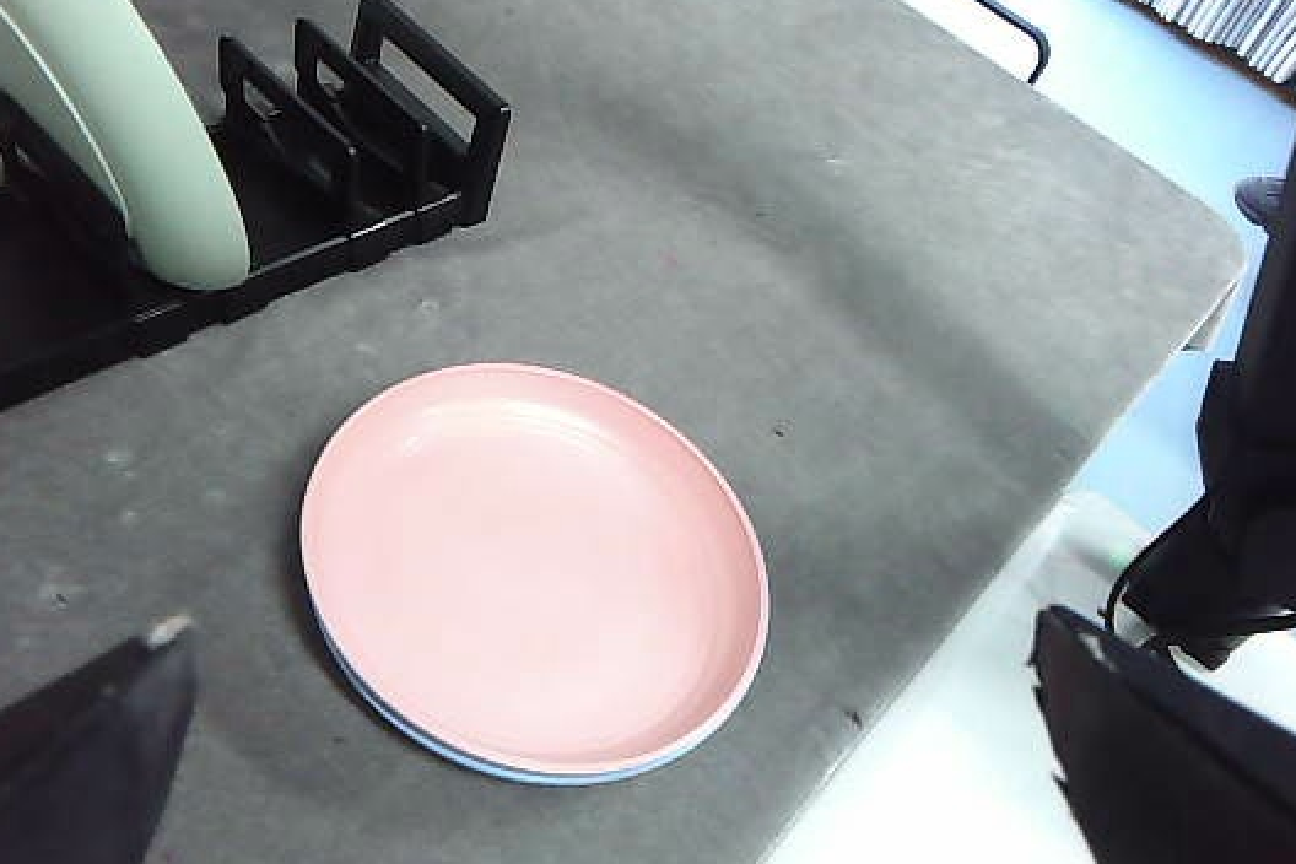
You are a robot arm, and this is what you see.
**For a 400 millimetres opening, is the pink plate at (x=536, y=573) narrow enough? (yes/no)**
yes

